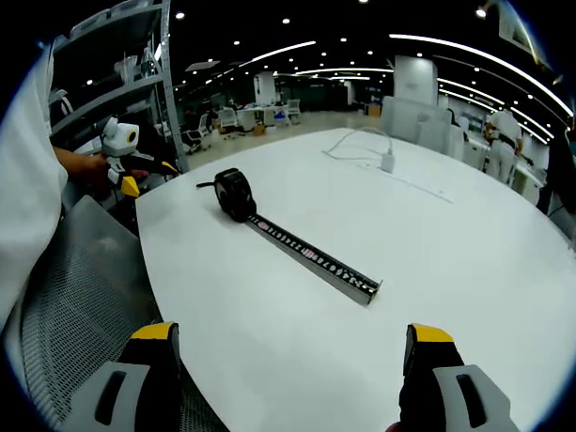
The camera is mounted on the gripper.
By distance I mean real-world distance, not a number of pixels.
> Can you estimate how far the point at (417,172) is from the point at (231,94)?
5.63 m.
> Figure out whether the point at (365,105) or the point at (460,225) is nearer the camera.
The point at (460,225).
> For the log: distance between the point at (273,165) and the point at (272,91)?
5.44 m.
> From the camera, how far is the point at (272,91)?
4.79 m.
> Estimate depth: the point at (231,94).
4.64 m.
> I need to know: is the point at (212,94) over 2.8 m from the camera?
Yes.
